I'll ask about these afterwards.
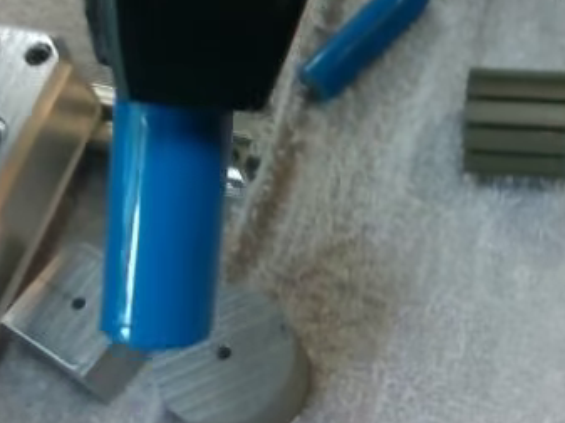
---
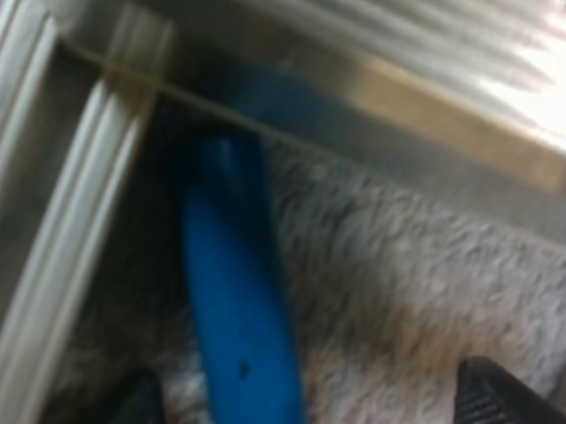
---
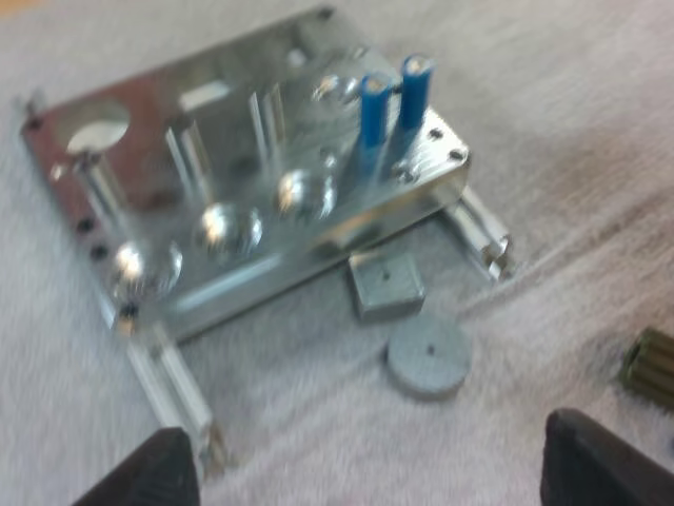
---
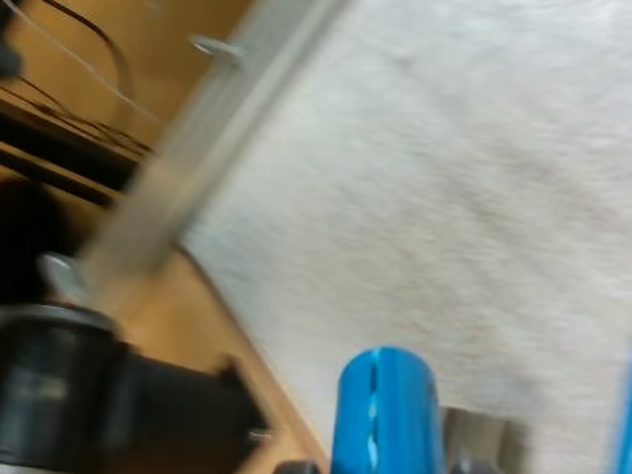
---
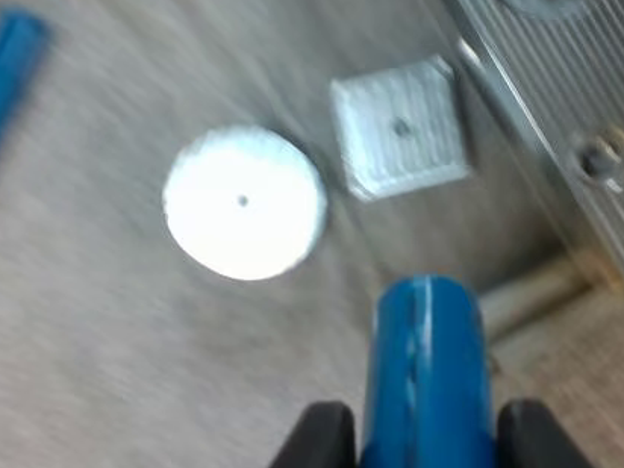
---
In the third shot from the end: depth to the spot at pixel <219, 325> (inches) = 16
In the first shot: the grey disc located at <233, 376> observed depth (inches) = 14
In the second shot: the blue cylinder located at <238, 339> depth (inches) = 4
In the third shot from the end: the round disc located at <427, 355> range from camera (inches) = 15
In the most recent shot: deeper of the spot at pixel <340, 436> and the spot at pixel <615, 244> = spot at pixel <615, 244>
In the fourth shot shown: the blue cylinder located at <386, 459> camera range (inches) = 4
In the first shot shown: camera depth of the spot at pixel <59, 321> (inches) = 15
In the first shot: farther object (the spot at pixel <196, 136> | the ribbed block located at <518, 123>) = ribbed block located at <518, 123>
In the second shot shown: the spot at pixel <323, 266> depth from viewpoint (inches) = 5
